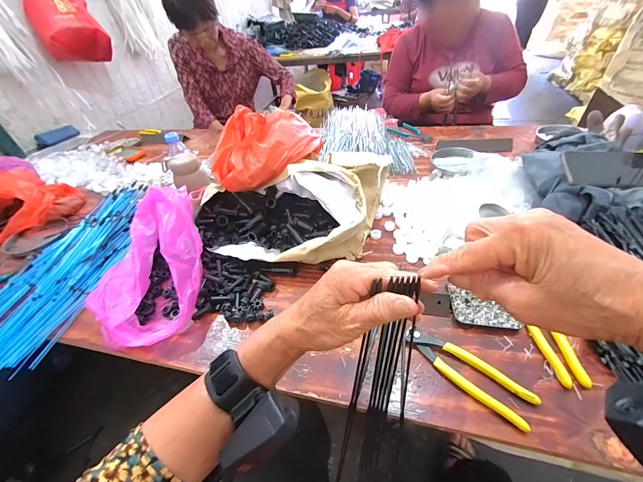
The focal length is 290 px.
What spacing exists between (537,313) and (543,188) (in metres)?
0.56

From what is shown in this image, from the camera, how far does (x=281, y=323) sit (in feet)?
0.86

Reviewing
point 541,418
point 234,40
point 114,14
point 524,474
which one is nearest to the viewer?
point 541,418

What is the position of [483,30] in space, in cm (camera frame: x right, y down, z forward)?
(54.5, -71.0, 97.4)

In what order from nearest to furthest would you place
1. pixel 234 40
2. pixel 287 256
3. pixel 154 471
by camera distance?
1. pixel 154 471
2. pixel 287 256
3. pixel 234 40

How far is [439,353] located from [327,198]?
0.31 m

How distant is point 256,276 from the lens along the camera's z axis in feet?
1.77

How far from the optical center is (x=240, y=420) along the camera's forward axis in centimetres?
24.3

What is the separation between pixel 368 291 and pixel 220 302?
1.110 ft

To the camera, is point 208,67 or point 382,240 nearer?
point 382,240

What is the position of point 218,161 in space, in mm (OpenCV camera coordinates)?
(-201, -156, 566)

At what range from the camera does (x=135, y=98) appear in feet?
5.47

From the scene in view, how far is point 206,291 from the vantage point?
1.694 feet

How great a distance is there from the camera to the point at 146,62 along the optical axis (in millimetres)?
1665

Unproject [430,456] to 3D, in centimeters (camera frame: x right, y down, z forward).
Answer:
(33.5, 66.7, 89.1)

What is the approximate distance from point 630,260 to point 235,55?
148.6cm

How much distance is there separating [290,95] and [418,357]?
4.438ft

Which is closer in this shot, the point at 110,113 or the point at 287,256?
the point at 287,256

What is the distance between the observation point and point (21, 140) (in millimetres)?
1171

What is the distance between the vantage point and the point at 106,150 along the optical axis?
108.1cm

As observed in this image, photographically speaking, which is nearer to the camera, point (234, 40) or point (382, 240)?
point (382, 240)

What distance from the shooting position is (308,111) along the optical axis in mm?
2001

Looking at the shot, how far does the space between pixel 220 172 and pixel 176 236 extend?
0.15 m
